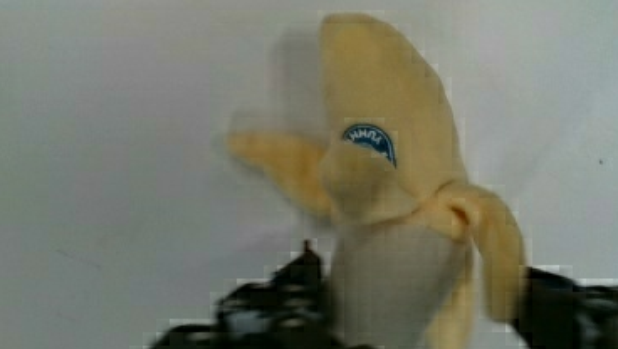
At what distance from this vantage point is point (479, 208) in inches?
6.09

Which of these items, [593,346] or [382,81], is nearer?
[593,346]

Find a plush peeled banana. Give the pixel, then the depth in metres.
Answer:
(387, 193), 0.155 metres

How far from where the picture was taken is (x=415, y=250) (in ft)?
0.51

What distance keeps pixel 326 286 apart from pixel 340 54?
0.07 metres

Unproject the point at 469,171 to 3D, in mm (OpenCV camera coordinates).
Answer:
(55, -1, 179)

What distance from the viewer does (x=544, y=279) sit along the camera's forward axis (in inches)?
5.56

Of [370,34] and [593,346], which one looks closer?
[593,346]

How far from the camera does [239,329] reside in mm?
112

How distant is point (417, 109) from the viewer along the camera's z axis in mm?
164

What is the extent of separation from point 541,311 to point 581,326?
19mm

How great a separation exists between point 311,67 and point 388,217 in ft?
0.20

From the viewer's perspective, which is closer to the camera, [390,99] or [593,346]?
[593,346]

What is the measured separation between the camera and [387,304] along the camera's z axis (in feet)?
0.51

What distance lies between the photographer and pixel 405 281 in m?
0.15

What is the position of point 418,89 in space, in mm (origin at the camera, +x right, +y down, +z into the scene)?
(35, -27, 167)

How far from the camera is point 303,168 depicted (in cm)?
18.2

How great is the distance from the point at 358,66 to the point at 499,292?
0.268ft
